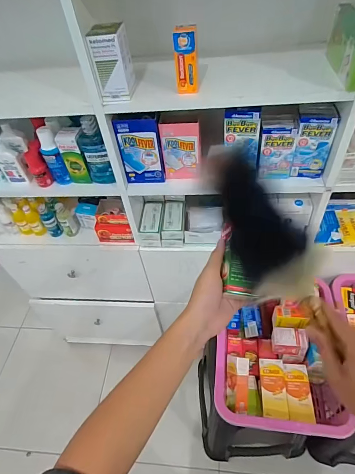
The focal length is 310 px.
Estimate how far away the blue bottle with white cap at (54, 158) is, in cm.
75.1
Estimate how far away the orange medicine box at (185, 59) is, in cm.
56.6
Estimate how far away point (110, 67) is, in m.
0.55
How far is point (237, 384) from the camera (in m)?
0.77
